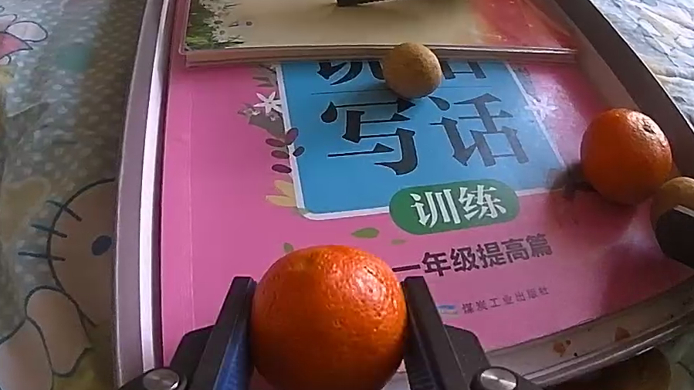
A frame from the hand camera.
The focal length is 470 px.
Farther one, the orange @ (326,308) or the small brown fruit @ (411,68)?
=> small brown fruit
Give me the width of the small brown fruit @ (411,68), please. Report lengths in inches.
=> 1
